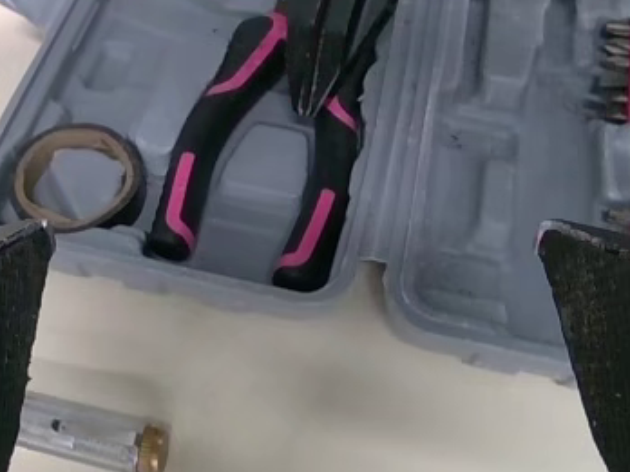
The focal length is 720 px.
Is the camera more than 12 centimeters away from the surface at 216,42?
Yes.
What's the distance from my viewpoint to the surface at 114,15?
It's roughly 25.4 centimeters from the lens.
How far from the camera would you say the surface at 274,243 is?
Close to 21.5 centimeters.
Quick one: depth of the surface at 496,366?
Roughly 20.2 centimeters.
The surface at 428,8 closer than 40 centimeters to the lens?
Yes.
